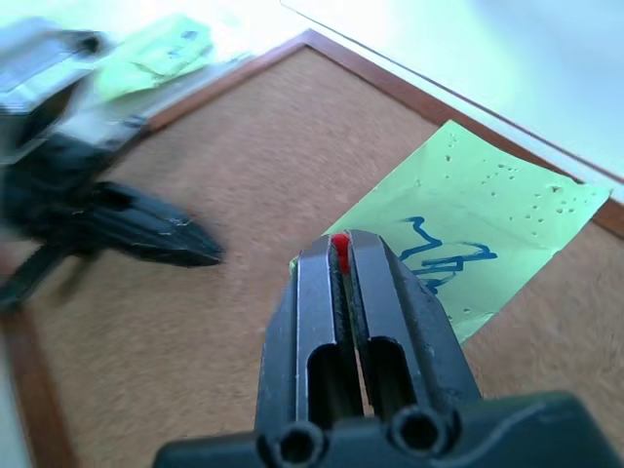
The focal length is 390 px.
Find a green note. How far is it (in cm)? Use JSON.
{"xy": [475, 218], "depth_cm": 11.7}
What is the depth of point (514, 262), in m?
0.113
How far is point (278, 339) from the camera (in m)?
0.069
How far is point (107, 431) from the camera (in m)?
0.177
